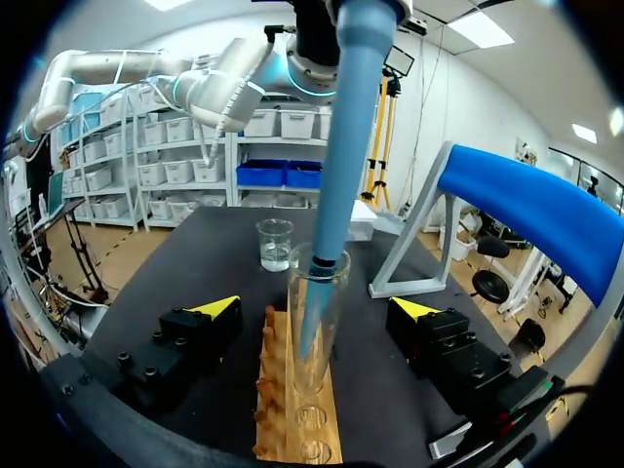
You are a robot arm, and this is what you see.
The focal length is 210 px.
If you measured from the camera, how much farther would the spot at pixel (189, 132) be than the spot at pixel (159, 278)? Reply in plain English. The depth gap between the spot at pixel (159, 278) and the farther spot at pixel (189, 132) is 48.3 inches.
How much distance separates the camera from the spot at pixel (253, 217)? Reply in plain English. The z-distance from the camera to the spot at pixel (253, 217) is 23.1 inches.
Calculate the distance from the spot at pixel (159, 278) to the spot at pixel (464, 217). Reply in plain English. The direct distance between the spot at pixel (159, 278) and the spot at pixel (464, 217) works out to 120.7 inches.
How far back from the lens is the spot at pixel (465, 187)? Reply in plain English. From the viewpoint of this photo, the spot at pixel (465, 187) is 7.7 inches away.
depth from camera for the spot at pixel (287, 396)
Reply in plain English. The spot at pixel (287, 396) has a depth from the camera of 4.4 inches.
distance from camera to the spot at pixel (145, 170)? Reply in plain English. The range from the camera to the spot at pixel (145, 170) is 59.1 inches.
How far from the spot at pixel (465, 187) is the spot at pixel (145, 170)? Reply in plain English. The distance of the spot at pixel (145, 170) from the spot at pixel (465, 187) is about 93.8 inches.
